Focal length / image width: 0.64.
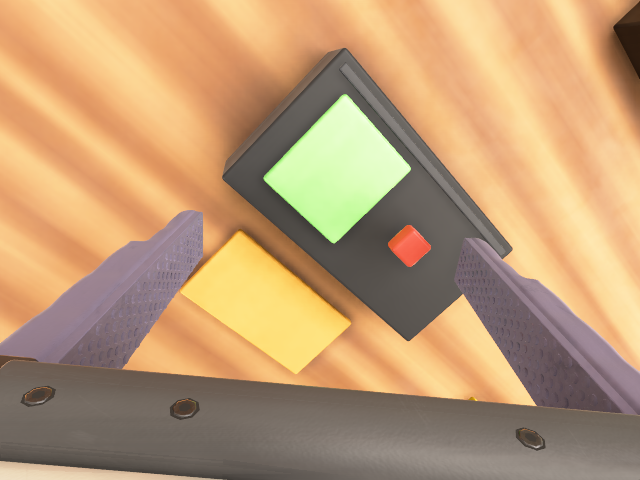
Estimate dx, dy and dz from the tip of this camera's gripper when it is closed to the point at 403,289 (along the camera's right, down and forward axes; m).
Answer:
(0.046, 0.027, 0.048)

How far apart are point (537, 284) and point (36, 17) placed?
0.880 feet

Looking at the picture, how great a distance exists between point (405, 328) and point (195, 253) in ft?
0.474

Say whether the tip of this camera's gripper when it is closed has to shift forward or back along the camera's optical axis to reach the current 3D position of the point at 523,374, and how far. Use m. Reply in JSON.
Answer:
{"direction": "back", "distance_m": 0.070}

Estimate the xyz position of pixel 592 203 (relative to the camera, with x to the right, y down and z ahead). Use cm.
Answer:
(20.3, -2.7, 30.7)

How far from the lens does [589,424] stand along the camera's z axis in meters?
0.075

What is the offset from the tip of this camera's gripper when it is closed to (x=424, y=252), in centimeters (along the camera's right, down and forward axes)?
(4.8, 0.3, 0.4)

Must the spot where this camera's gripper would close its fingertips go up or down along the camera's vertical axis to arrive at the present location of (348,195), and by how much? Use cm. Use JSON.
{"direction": "up", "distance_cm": 2.7}

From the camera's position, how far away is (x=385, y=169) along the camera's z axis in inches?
8.70

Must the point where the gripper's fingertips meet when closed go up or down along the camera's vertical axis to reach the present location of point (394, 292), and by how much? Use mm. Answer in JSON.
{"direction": "down", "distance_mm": 29}

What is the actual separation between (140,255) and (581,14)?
0.289 metres

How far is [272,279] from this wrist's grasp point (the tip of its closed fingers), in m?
0.085

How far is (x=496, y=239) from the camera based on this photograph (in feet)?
0.831

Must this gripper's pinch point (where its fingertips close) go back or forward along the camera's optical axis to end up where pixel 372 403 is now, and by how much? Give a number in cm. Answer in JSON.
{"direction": "back", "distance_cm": 13.4}

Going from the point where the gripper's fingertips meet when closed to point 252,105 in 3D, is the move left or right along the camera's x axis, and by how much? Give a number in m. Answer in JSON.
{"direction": "left", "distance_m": 0.046}

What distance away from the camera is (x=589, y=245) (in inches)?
12.64

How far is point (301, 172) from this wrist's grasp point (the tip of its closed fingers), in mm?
42

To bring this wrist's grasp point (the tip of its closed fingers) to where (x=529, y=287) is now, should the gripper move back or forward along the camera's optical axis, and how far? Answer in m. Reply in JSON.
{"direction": "back", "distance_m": 0.054}

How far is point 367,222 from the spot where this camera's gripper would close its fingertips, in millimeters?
37

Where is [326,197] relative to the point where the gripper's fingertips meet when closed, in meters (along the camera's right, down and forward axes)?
(-0.002, -0.026, 0.013)
